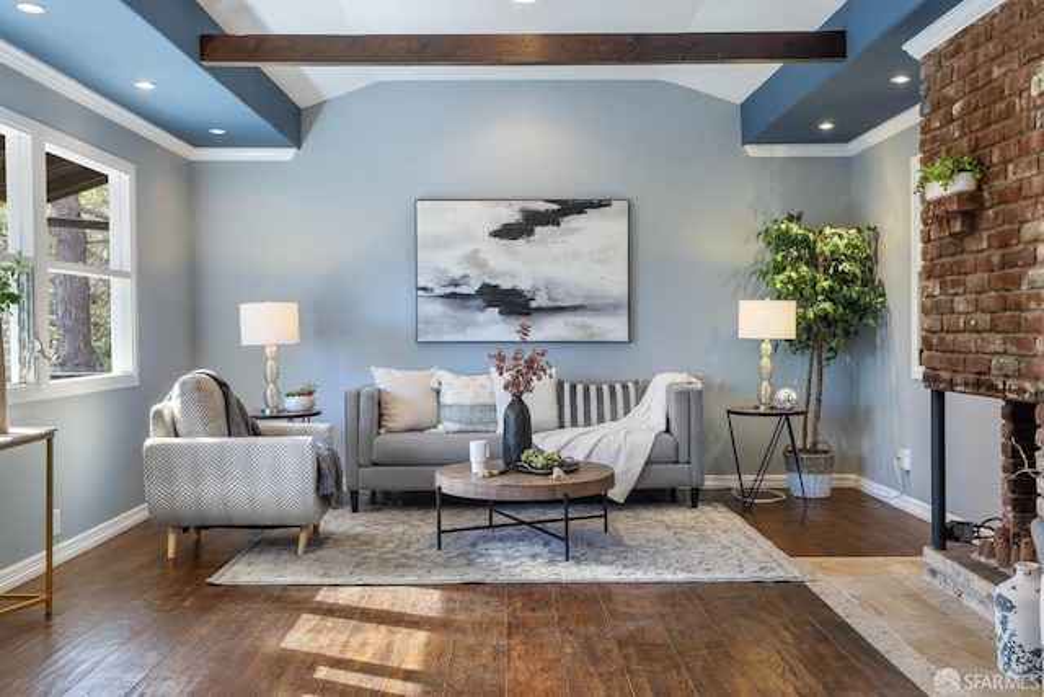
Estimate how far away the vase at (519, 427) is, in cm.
477.3
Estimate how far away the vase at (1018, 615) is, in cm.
287.7
